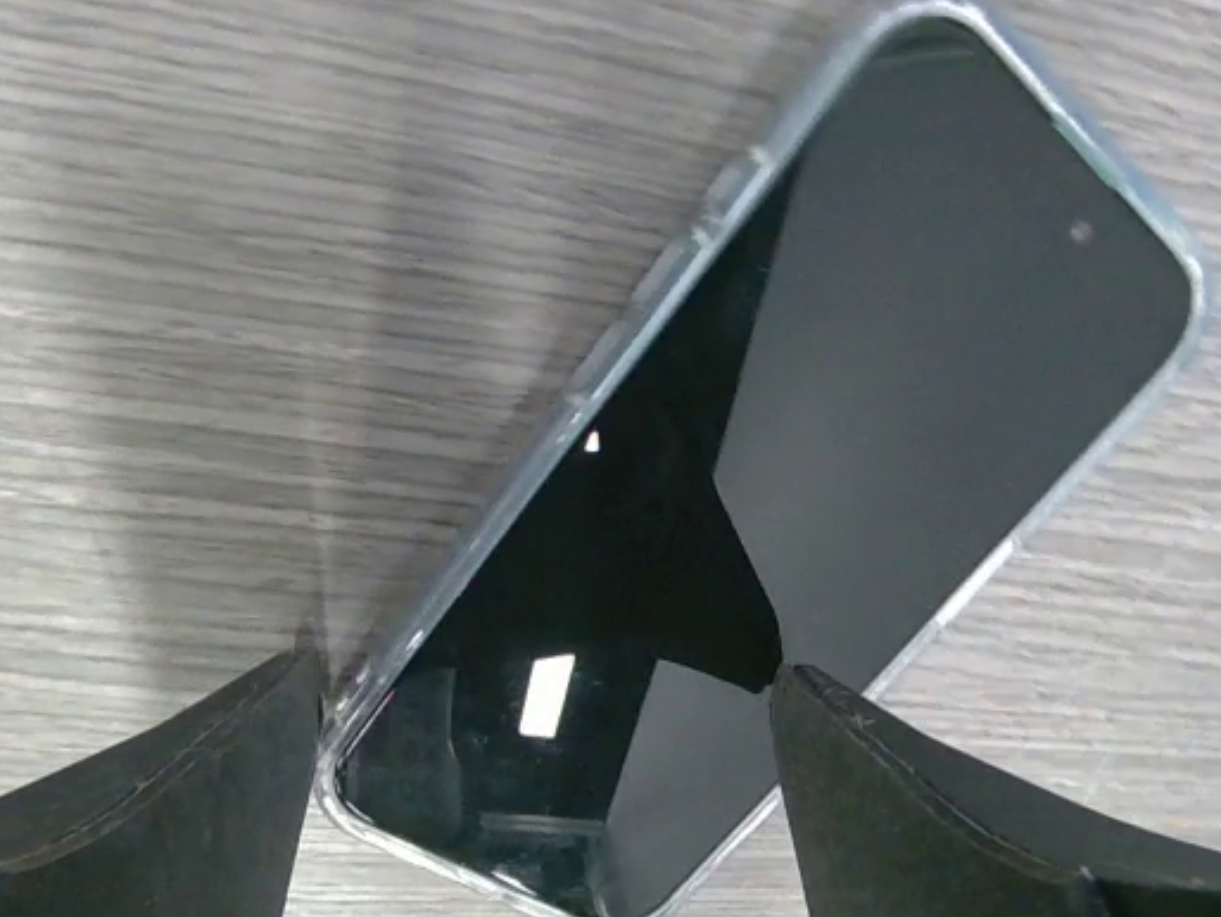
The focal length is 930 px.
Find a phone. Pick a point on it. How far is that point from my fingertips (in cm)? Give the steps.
Where the fingertips would meet: pixel (542, 679), depth ≈ 14.9 cm
Phone: pixel (927, 295), depth ≈ 13.4 cm
Ahead = object depth - fingertip depth = 13.4 - 14.9 = -1.5 cm
Right of the fingertips ≈ 5.6 cm
Down from the fingertips ≈ -5.7 cm
Distance = √(ahead² + right² + down²) = √((-1.5)² + 5.6² + (-5.7)²) = 8.1 cm
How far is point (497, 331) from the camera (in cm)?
13.4
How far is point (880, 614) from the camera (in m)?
0.158
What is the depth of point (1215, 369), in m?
0.157
